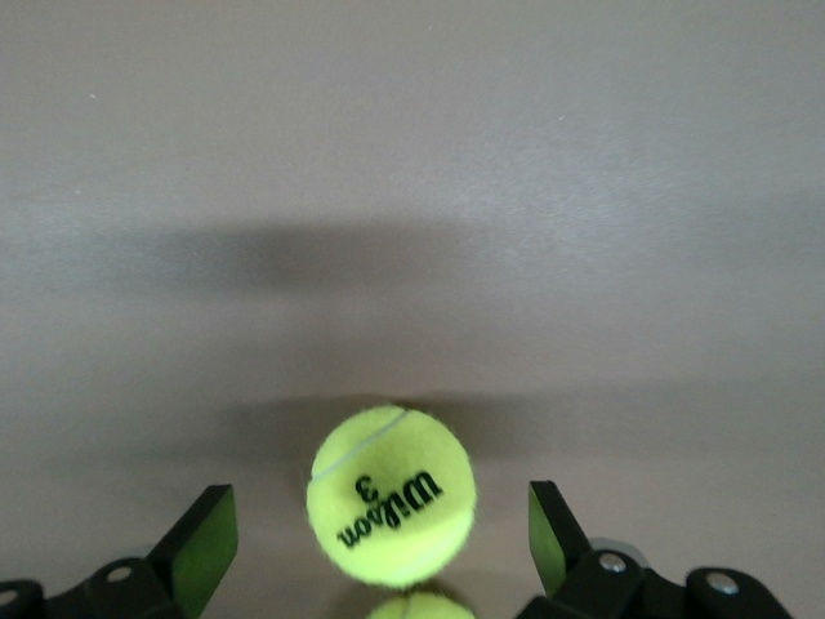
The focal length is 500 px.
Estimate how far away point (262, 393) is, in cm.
23.6
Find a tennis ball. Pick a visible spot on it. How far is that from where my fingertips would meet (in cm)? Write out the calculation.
Where the fingertips would meet: pixel (382, 493), depth ≈ 16.4 cm
Tennis ball: pixel (391, 493), depth ≈ 18.6 cm
Forward = object depth − fingertip depth = 18.6 − 16.4 = 2.2 cm
Right of the fingertips ≈ 0.2 cm
Down from the fingertips ≈ 0.8 cm
Straight-line distance = √(forward² + right² + down²) = √(2.2² + 0.2² + 0.8²) = 2.3 cm
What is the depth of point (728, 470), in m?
0.236
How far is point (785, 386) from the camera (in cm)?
22.9
